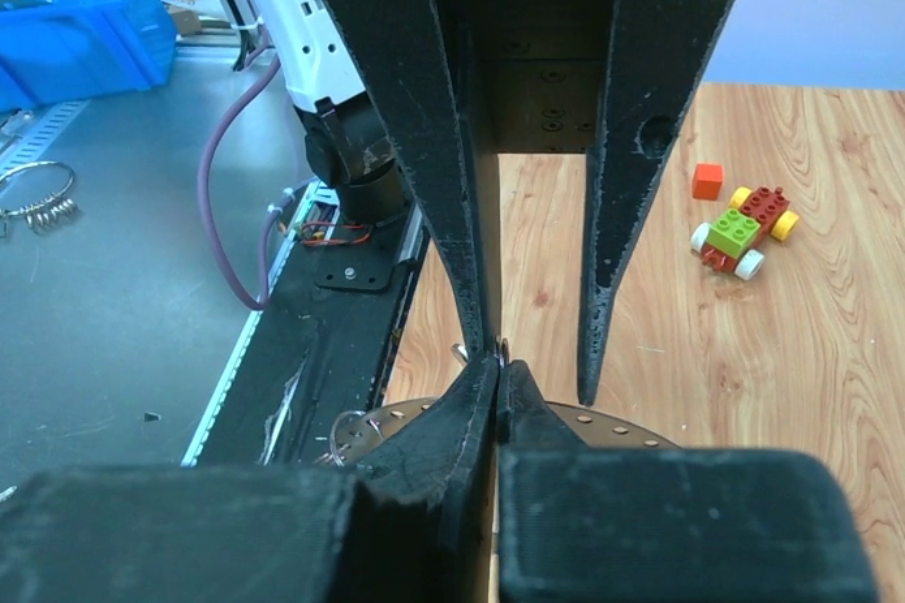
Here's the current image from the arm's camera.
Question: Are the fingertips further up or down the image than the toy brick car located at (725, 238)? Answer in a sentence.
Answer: The fingertips are further down in the image.

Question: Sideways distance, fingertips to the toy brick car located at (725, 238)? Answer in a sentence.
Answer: Seen from the wrist camera, the toy brick car located at (725, 238) is offset from the fingertips by 0.180 meters to the right.

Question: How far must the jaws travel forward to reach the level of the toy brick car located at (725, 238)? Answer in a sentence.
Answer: The forward distance from the fingertips along the gripper's pointing direction to the toy brick car located at (725, 238) is 0.267 meters.

